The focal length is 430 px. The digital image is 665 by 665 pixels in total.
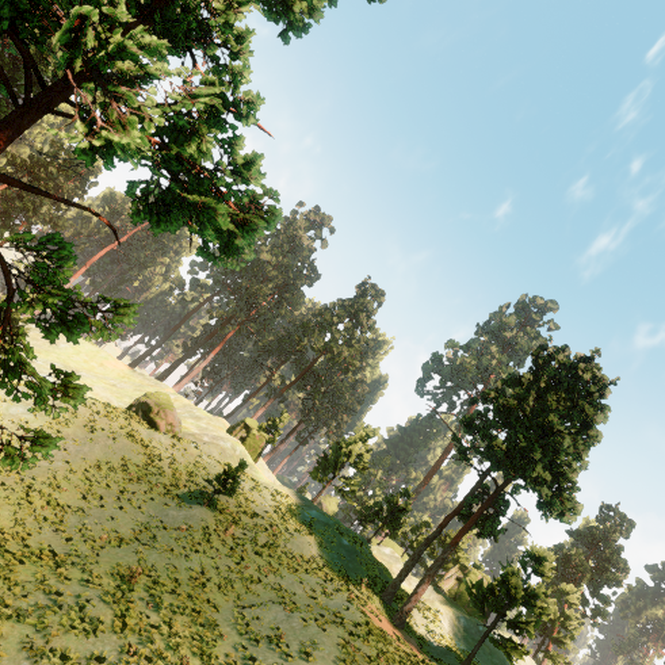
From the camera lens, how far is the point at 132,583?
17.4m

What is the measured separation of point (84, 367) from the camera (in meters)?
57.6

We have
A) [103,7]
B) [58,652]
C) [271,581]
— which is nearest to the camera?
[103,7]

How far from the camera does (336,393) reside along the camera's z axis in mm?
70266

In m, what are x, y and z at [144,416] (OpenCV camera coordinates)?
(-15.57, 7.11, 36.26)

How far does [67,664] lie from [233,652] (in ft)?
19.5

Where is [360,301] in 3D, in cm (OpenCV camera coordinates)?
(445, -448, 6597)

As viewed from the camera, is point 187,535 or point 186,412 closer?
point 187,535

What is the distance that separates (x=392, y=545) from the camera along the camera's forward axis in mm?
67335

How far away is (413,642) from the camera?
25.3m

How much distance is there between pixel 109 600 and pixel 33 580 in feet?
8.83

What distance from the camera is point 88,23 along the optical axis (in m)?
5.31

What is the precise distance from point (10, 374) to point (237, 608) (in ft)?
54.1

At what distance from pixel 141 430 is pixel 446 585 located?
29884 mm

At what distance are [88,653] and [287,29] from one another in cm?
1843

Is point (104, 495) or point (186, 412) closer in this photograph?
point (104, 495)

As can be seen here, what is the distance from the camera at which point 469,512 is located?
30946 mm

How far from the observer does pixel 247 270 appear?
7158 cm

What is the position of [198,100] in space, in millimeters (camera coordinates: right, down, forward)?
(-1803, -3115, 6227)

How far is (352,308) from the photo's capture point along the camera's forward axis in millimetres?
65127

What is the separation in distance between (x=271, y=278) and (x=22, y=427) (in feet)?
205

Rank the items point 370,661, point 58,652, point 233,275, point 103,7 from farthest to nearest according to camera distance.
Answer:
point 233,275, point 370,661, point 58,652, point 103,7

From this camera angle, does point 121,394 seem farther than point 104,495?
Yes
